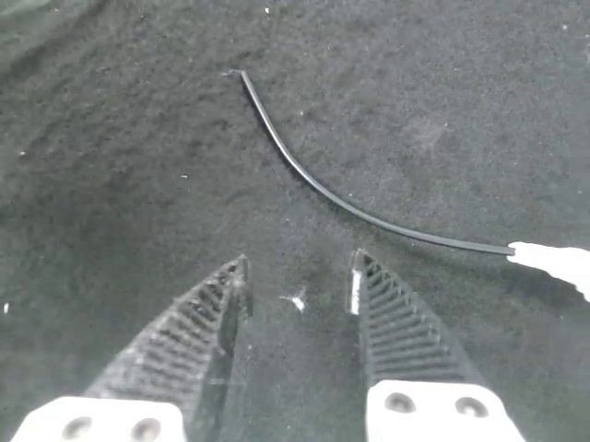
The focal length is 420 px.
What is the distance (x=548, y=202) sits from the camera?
0.167 m

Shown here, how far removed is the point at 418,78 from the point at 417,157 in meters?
0.032

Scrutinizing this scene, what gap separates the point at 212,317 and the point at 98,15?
0.433 ft

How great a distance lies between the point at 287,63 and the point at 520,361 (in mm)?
146

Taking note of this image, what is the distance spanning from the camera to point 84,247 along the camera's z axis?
15.5cm

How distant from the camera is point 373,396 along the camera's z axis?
3.06 inches

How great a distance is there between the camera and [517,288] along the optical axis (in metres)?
0.162

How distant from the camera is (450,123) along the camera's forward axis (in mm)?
169

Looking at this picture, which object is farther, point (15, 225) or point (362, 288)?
point (15, 225)

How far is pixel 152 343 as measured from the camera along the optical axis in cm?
9.1

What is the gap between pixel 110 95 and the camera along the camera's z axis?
0.161 m

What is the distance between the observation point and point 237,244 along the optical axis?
0.158m

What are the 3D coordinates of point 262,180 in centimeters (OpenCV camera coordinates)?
(-1.1, -1.3, 16.1)

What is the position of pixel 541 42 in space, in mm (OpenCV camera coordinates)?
(105, -72, 175)

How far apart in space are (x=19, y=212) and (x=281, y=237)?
0.317 ft

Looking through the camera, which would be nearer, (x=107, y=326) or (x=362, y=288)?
(x=362, y=288)

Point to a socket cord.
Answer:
[316,187]

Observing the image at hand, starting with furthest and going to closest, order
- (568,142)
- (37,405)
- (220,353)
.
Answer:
(568,142), (37,405), (220,353)
